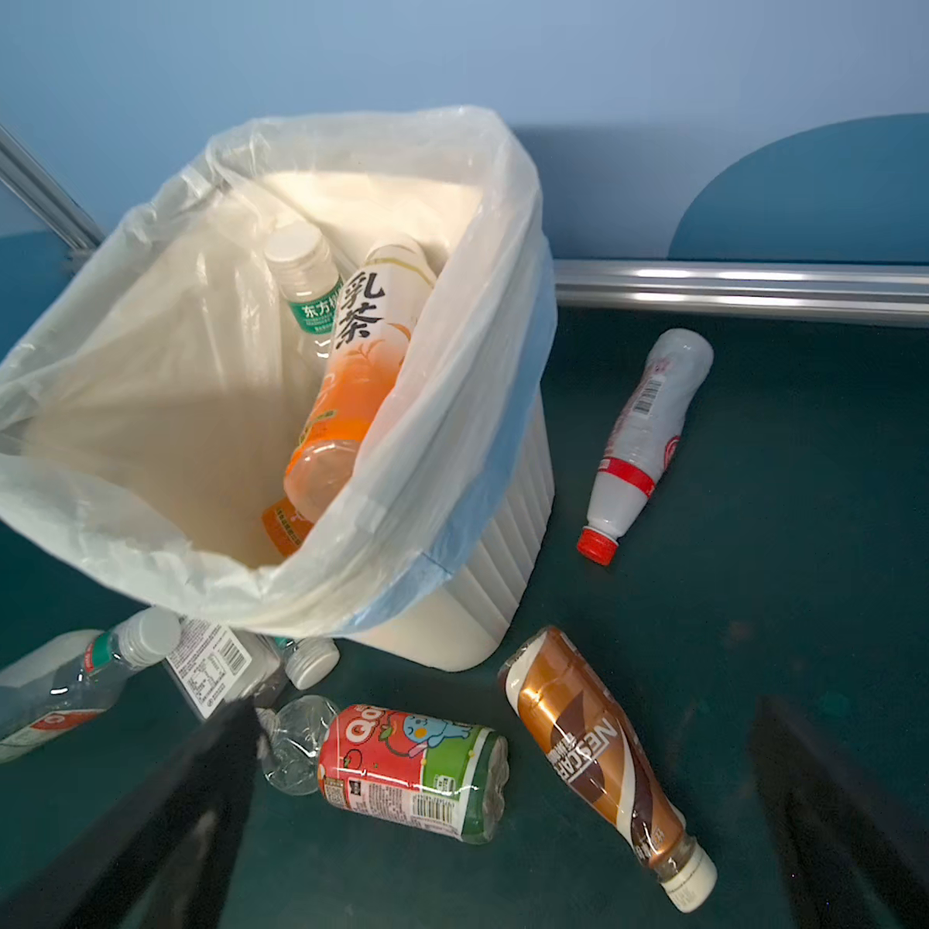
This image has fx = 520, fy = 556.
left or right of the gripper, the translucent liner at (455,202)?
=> left
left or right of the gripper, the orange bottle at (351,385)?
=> left
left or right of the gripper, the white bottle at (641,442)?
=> right
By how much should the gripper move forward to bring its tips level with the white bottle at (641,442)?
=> 32.0 cm
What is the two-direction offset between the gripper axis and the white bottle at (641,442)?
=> right: 12.6 cm; down: 11.7 cm
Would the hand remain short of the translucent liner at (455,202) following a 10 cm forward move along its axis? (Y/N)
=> Y
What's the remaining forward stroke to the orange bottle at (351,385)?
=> 15.3 cm
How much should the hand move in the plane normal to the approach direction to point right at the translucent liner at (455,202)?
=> left: 1.8 cm; up: 6.3 cm
